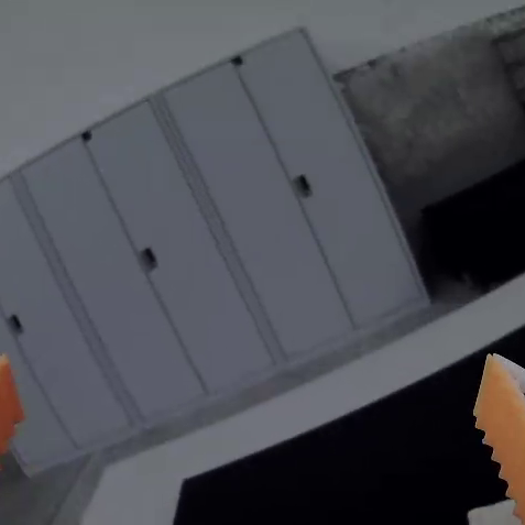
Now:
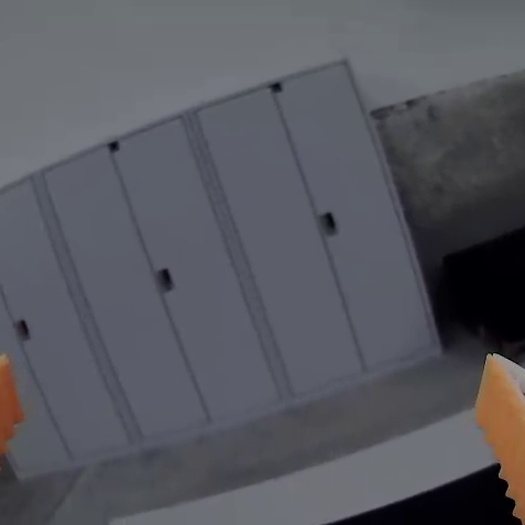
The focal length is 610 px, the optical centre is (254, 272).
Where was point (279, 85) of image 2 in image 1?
[240, 58]
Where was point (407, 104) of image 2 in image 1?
[370, 64]
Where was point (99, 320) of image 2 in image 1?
[89, 306]
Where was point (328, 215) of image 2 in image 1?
[301, 178]
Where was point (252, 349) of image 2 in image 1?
[241, 318]
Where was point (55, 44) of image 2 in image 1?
[21, 46]
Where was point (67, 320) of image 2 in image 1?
[58, 310]
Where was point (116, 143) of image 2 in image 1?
[88, 133]
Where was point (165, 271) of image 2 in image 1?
[148, 250]
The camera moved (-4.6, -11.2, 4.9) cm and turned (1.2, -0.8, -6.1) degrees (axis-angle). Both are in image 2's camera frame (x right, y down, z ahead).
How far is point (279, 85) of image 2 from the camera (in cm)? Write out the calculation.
Same point in image 1: (240, 58)
Lens distortion: too large to triangulate
Depth: about 334.4 cm
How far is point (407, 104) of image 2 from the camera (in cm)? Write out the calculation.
Same point in image 1: (370, 64)
Lens distortion: too large to triangulate
Depth: about 386.2 cm
